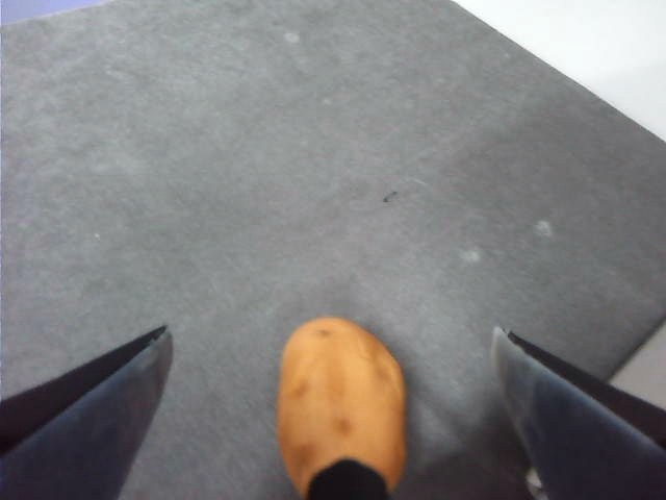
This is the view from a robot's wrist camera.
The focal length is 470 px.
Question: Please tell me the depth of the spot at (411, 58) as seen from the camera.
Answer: ~45 centimetres

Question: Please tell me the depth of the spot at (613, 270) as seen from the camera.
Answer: ~34 centimetres

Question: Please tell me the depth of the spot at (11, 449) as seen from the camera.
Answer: ~7 centimetres

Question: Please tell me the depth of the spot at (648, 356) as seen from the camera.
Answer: ~30 centimetres

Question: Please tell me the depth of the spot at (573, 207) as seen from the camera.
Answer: ~37 centimetres

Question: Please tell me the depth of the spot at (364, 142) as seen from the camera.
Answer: ~38 centimetres

